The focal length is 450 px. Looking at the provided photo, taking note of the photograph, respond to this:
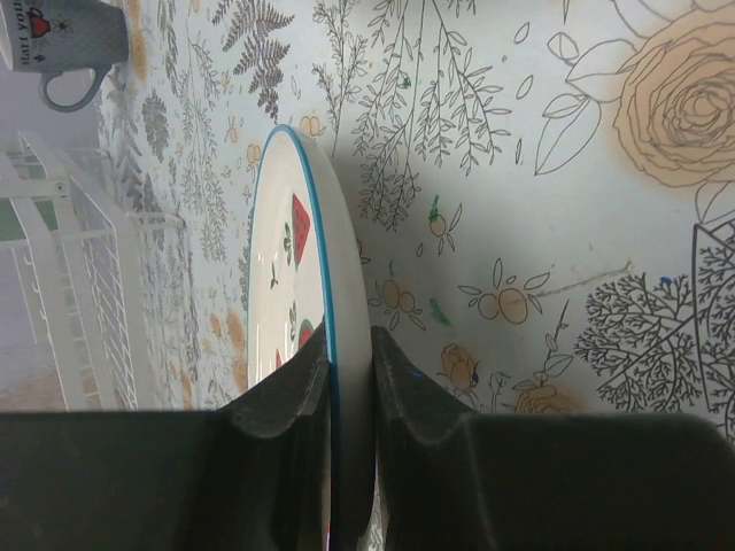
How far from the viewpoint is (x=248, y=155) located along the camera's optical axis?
0.896 ft

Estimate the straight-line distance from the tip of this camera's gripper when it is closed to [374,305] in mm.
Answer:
65

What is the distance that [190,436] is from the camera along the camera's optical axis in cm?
3.3

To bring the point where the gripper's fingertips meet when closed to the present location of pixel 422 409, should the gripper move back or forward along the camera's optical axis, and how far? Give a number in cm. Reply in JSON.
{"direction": "back", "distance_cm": 7.0}

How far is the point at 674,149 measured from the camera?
0.112m

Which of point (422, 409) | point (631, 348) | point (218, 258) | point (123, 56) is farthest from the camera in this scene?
point (123, 56)

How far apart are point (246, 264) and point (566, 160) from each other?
22.5 centimetres

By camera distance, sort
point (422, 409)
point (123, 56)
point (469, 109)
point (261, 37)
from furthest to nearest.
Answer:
1. point (123, 56)
2. point (261, 37)
3. point (469, 109)
4. point (422, 409)

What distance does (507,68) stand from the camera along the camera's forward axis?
0.140m

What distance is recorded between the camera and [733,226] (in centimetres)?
10.6

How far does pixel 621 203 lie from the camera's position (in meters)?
0.124

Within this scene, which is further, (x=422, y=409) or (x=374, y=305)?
(x=374, y=305)

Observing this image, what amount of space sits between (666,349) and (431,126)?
10.5 cm

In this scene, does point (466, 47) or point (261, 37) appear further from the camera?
point (261, 37)

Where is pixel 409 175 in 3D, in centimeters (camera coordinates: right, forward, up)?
(2.0, 18.0, 4.2)

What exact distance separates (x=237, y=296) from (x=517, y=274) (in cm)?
22.9

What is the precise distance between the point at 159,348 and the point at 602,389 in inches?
19.98

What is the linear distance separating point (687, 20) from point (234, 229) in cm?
26.2

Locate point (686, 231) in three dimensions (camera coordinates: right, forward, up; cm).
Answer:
(8.4, 11.4, 1.2)

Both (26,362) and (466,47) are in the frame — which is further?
(26,362)

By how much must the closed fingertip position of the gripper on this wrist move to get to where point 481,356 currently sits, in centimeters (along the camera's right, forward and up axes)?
(4.9, 2.3, -1.1)

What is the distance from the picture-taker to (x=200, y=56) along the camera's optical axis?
295 millimetres

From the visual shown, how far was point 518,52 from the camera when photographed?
5.37 inches

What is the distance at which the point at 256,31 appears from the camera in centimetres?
23.9

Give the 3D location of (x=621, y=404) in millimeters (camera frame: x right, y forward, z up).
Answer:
(80, 135, -38)

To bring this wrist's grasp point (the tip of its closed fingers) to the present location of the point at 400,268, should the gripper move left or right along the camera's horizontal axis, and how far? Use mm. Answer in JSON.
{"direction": "right", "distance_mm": 19}

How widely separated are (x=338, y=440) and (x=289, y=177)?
0.143 m
